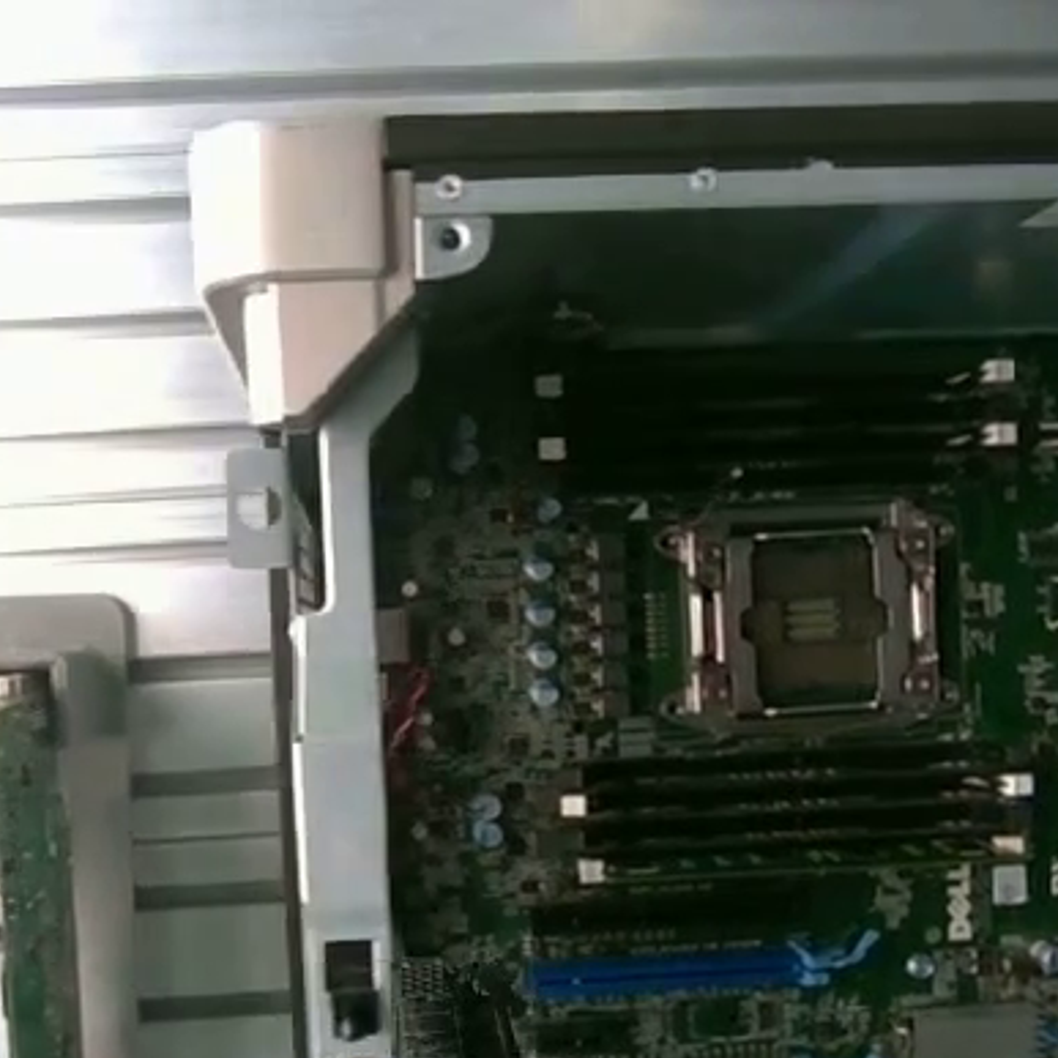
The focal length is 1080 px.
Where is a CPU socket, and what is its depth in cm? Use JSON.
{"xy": [813, 600], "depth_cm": 35.9}
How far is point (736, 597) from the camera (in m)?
0.355
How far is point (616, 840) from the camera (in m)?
0.352
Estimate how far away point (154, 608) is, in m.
0.374
